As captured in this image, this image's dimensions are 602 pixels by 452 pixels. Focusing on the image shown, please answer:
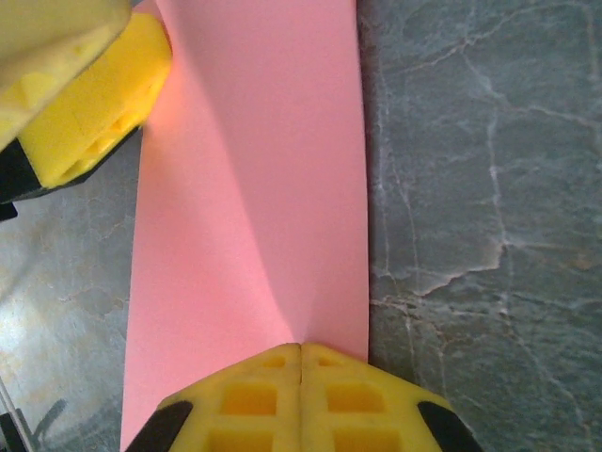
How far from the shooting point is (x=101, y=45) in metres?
0.080

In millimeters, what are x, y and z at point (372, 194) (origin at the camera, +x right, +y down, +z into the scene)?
(14, -6, 78)

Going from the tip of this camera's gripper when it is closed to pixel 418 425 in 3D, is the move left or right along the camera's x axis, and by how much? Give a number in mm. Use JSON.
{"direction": "right", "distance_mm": 17}

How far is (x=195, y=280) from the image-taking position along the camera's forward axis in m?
0.122

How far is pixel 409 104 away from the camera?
71 millimetres

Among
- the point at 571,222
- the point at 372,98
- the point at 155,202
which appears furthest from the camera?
the point at 155,202

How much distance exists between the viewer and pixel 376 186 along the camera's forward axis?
0.255ft

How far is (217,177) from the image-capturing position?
0.109 m

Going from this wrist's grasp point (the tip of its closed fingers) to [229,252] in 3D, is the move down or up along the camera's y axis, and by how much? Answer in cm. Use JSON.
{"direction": "up", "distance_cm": 2.6}

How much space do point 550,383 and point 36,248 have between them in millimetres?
303

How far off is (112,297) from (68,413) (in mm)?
130

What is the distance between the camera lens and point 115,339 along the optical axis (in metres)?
0.178

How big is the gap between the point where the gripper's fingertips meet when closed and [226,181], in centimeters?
5.4

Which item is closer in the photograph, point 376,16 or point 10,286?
point 376,16

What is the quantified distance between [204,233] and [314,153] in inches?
1.97

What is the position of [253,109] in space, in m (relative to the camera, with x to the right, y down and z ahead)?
(-0.013, -0.030, 0.096)

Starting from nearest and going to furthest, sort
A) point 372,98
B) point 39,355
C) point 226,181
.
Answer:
point 372,98 → point 226,181 → point 39,355

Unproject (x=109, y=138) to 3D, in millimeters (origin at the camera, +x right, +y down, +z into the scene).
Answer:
(-68, -29, 126)

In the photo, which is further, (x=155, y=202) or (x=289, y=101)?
(x=155, y=202)

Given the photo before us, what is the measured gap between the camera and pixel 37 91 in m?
0.076

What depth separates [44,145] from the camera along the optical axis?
0.114 meters

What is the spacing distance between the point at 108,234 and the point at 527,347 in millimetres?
170

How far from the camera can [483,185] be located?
64 mm

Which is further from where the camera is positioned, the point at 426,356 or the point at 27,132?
the point at 27,132

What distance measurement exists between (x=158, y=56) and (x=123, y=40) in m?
0.010

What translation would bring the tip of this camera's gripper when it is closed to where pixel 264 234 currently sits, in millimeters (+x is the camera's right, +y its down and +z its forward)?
(-11, -32, 5)

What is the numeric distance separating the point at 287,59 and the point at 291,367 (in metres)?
0.070
